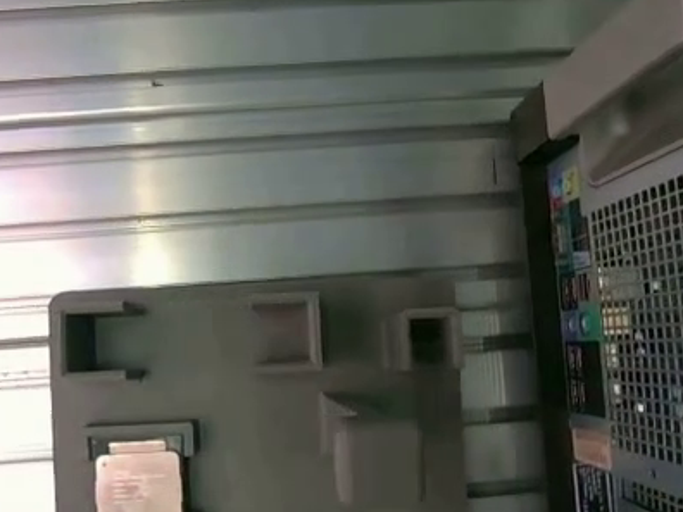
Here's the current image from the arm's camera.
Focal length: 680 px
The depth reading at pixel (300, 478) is 354 mm.
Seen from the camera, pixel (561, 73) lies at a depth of 325 mm.
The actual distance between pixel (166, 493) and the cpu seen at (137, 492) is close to 15 mm.
